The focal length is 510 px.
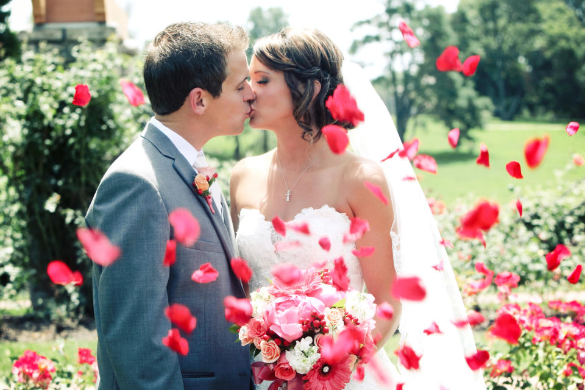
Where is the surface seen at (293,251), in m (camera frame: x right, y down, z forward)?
(0.00, 0.30, 2.71)

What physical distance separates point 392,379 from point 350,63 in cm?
181

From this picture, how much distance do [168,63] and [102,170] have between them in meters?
4.51

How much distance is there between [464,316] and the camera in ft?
9.05

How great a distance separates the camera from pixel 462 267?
19.9 ft

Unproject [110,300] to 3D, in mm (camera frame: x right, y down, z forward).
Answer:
(-650, 376, 1830)

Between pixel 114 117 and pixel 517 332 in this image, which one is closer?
pixel 517 332

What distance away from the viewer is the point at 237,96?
235 cm

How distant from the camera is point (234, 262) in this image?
211 centimetres

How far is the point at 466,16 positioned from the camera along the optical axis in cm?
3891

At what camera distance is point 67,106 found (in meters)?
6.10

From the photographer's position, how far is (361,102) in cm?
303

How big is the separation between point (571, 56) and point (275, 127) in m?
59.0

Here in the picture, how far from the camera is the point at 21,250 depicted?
6320 millimetres

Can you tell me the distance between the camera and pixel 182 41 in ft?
6.82

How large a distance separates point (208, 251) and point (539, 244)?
5896 mm

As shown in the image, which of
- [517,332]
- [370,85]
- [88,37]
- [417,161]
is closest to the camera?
[517,332]

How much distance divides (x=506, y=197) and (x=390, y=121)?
58.4ft

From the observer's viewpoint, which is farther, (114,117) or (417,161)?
(114,117)

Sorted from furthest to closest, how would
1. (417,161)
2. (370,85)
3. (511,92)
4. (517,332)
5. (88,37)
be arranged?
1. (511,92)
2. (88,37)
3. (370,85)
4. (417,161)
5. (517,332)

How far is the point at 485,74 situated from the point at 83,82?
5902 centimetres

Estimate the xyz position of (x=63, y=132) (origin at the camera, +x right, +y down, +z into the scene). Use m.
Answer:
(-2.73, -0.75, 6.12)

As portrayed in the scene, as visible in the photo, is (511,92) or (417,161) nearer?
(417,161)
